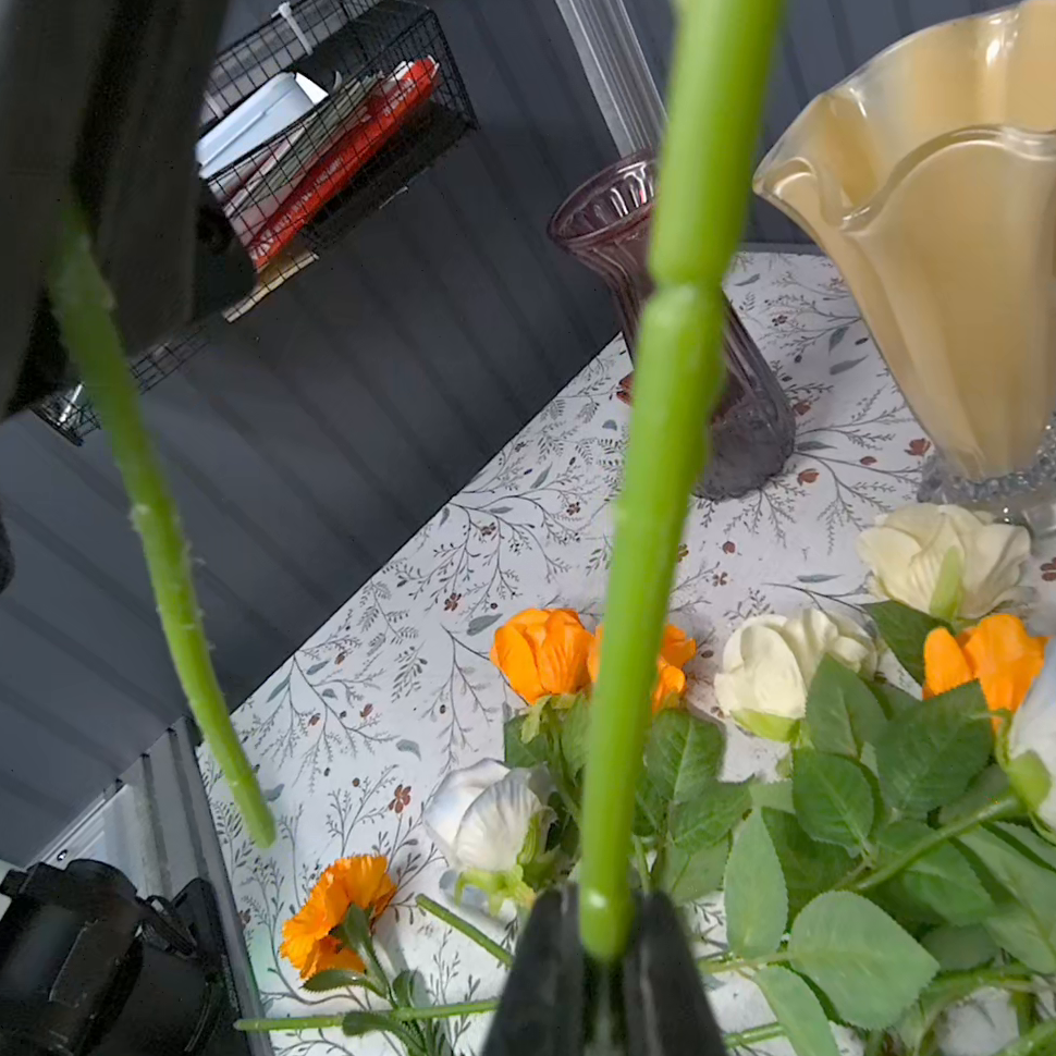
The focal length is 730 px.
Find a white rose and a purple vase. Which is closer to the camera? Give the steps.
White rose: at (944, 560), depth ≈ 37.3 cm
Purple vase: at (596, 242), depth ≈ 41.9 cm
Compare the depths: 37.3 < 41.9
Answer: white rose
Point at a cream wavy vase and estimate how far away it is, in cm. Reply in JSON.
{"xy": [930, 169], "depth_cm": 26.9}
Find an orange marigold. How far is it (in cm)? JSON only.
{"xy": [356, 882], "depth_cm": 42.2}
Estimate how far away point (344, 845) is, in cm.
49.7
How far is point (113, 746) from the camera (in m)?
0.678
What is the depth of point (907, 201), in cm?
27.6
